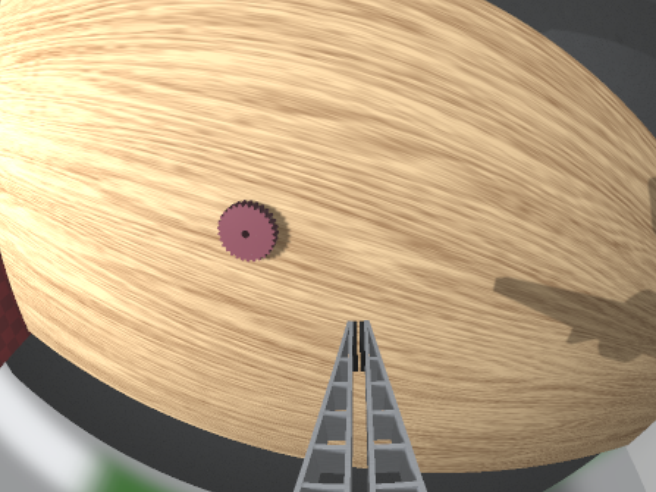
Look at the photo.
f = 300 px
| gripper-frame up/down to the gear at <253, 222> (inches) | 0.7 up |
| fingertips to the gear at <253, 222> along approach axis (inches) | 3.9 |
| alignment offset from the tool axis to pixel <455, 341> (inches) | 4.2 right, 4.5 down |
